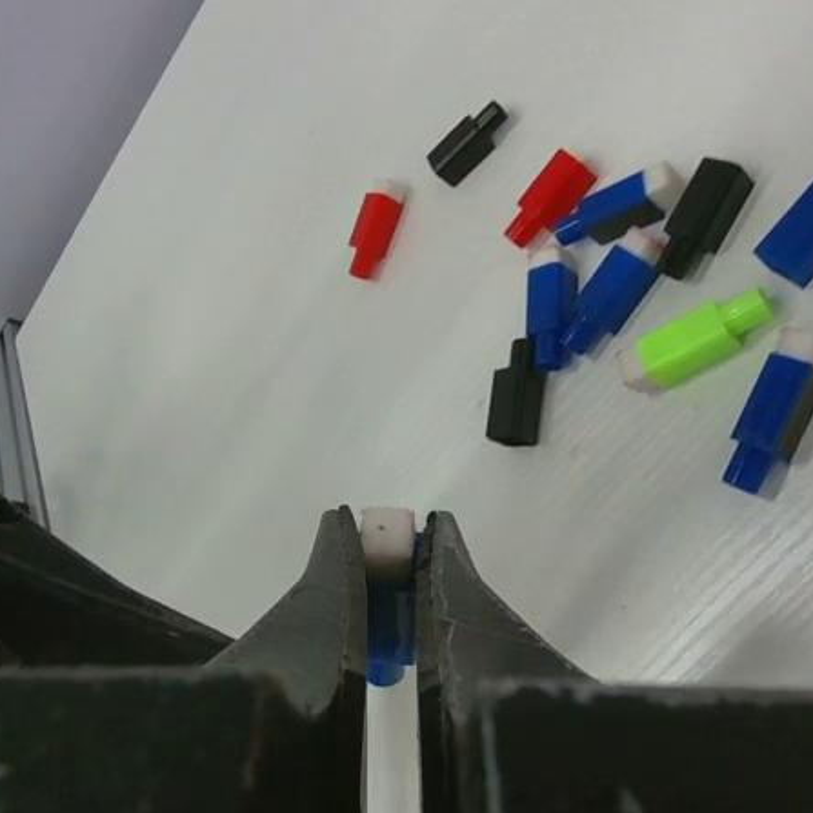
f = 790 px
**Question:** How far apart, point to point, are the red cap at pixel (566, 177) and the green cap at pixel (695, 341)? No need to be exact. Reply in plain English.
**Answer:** The direct distance between the red cap at pixel (566, 177) and the green cap at pixel (695, 341) works out to 3 in.

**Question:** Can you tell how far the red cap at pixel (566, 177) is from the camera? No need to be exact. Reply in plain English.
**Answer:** In this image, the depth of the red cap at pixel (566, 177) is roughly 10 in.

